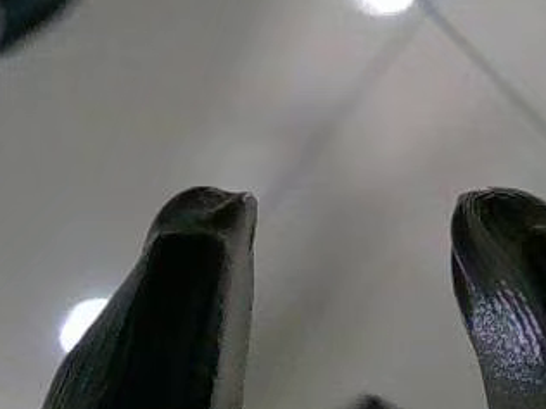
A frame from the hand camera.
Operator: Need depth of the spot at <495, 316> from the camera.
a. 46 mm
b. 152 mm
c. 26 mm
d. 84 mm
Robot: d
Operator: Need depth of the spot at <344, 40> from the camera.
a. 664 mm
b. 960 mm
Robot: a
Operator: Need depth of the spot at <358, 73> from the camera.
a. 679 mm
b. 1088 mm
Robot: a
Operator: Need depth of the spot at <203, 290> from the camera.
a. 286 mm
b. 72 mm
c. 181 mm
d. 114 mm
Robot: b
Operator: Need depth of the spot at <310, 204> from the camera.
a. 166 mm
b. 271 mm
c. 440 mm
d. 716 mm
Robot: d
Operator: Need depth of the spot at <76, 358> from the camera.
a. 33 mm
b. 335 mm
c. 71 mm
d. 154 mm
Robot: c
